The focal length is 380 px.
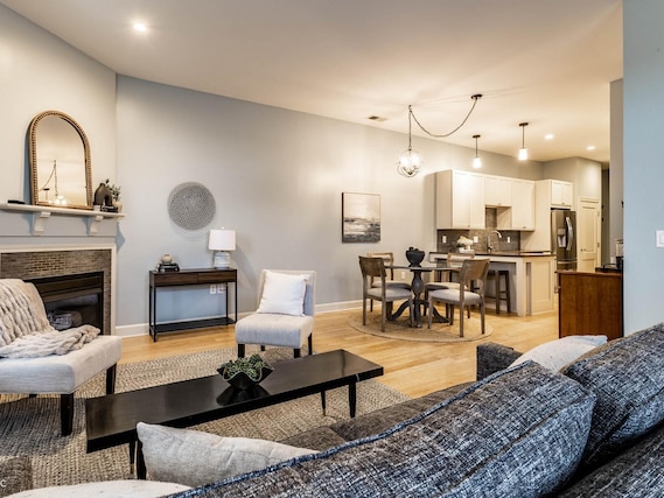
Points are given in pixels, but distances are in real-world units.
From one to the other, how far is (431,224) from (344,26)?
14.1ft

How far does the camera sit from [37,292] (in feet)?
9.37

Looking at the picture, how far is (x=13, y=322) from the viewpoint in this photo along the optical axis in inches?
89.8

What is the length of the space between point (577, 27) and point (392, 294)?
3113 mm

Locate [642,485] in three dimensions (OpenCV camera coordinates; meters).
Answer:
(0.46, 0.35, 0.59)

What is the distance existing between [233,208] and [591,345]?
422 cm

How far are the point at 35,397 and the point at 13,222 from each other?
55.5 inches

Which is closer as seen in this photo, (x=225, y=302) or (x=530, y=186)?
(x=225, y=302)

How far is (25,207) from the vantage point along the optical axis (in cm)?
296

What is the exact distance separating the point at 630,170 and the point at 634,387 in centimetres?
258

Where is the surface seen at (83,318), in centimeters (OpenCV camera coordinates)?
(-250, 70, 374)

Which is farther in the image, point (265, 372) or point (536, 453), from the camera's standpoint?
point (265, 372)

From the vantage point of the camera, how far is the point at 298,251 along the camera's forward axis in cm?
545

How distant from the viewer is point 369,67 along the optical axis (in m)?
3.98

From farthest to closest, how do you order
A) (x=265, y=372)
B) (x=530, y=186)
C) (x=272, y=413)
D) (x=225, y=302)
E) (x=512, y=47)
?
(x=530, y=186)
(x=225, y=302)
(x=512, y=47)
(x=272, y=413)
(x=265, y=372)

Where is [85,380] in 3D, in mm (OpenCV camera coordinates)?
(-1447, 774, 2185)

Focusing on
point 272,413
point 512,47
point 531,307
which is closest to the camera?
point 272,413

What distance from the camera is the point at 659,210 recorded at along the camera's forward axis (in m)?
2.60

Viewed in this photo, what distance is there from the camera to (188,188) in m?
4.55

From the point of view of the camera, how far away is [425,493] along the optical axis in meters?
0.47

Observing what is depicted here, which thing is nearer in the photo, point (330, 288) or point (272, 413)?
point (272, 413)

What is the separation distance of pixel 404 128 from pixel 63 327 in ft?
17.4

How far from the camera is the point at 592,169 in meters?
8.36
